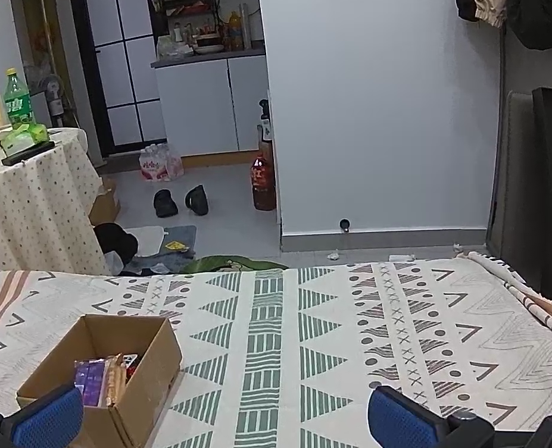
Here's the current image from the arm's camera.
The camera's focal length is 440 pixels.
Input: Depth estimate for pixel column 6, row 258, please.
Output: About 0.97 metres.
Input: Depth estimate for pixel column 121, row 75, please.
Output: About 3.17 metres.
Input: Depth estimate for pixel column 492, row 222, please.
Output: About 1.76 metres.
Input: Depth estimate for pixel column 238, row 86, please.
Output: About 2.74 metres.
Input: Depth estimate for pixel column 12, row 100, please.
Output: About 1.07 metres.
Input: Depth estimate for pixel column 23, row 119, please.
Output: About 1.09 metres.
Input: Distance between pixel column 492, row 222 and pixel column 12, row 100 please
Output: About 1.83 metres.
Input: the camera and pixel column 109, row 129 less than 6.2 metres apart?
Output: Yep.
